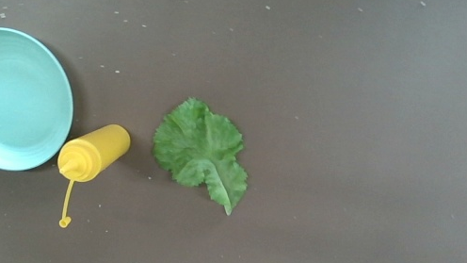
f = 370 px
Which is shorter in length in real life, the blue plate at 6,94 or the green lettuce leaf?

the green lettuce leaf

To get to the yellow squeeze bottle, what vertical direction in the photo does the blue plate at 6,94 need to move in?

down

Considering only horizontal position, should the yellow squeeze bottle be moved right or left to be centred in the frame?

right

In comparison with the green lettuce leaf, is the yellow squeeze bottle positioned left or right in the photo?

left

In terms of the image's left and right, which way does the green lettuce leaf go to reach the blue plate at 6,94?

left

Take the blue plate at 6,94 as the reference point: in the frame, is the green lettuce leaf up or down from it?

down

